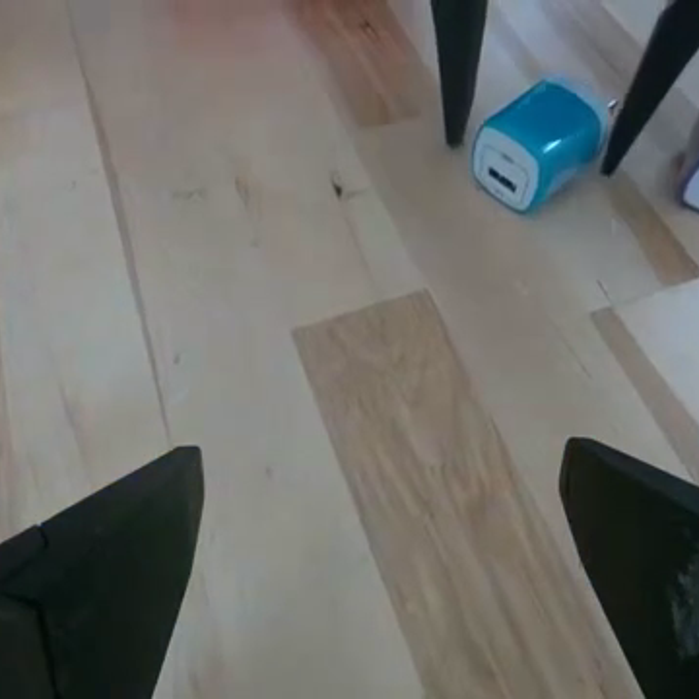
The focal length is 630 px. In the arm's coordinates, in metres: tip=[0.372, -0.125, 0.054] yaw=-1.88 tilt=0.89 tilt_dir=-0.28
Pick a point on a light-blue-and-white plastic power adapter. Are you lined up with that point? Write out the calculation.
Light-blue-and-white plastic power adapter: at (542, 136)
Where the gripper would land if lowered straight down: (382, 554)
Error right in the image ≈ 0.055 m
Error up in the image ≈ 0.119 m
Image right, in the arm's axes = (cos(yaw), sin(yaw)) = (cos(-1.88), sin(-1.88)) = (-0.304, -0.953)
Image up, in the arm's axes = (-sin(yaw), cos(yaw)) = (0.953, -0.304)
Move = error right · image right + error up · image up = 0.055 · (-0.304, -0.953) + 0.119 · (0.953, -0.304) = (0.097, -0.089) m
New position = tip + move = (0.372, -0.125) + (0.097, -0.089) = (0.469, -0.214) m
Length of the move = √(0.097² + (-0.089)²) = 0.132 m
Lined up (within 0.02 m)? 0.132 ≥ 0.02, so no
